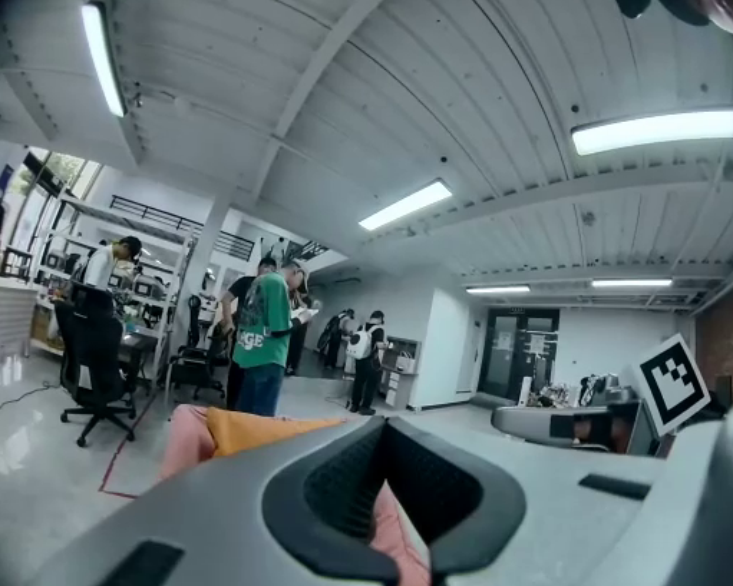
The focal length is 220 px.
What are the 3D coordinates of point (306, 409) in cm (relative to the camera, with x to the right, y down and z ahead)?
(-88.8, 164.4, 279.6)

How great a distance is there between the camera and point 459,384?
178.09 inches

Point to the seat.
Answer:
(184, 437)

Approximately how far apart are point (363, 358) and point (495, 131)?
10.620ft

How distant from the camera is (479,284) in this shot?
414.0 centimetres

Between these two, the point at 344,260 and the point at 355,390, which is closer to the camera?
the point at 355,390

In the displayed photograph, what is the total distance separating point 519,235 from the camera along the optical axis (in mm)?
2548

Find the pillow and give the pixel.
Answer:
(253, 429)

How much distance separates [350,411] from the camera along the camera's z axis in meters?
3.049

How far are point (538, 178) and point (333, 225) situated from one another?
3023 millimetres

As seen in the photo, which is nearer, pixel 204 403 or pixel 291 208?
pixel 204 403

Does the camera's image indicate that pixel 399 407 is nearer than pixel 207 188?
No

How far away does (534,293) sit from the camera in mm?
3905

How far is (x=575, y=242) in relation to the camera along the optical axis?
2.174m

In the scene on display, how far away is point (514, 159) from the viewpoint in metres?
1.541

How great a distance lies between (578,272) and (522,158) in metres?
2.573

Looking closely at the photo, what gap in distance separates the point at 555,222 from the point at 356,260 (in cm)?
351.6

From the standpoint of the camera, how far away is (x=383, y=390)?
3994 mm

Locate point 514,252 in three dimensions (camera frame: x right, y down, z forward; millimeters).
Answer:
(2330, -688, 2995)
